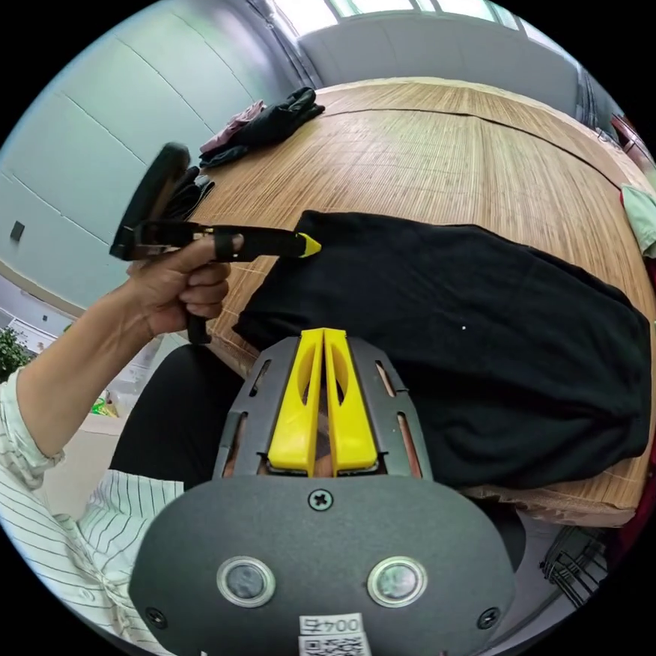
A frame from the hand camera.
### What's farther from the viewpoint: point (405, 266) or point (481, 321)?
point (405, 266)

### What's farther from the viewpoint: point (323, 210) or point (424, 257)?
point (323, 210)

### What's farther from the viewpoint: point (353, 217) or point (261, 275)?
point (261, 275)

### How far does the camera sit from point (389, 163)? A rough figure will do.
16 inches

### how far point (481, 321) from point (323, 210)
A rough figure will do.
14 inches

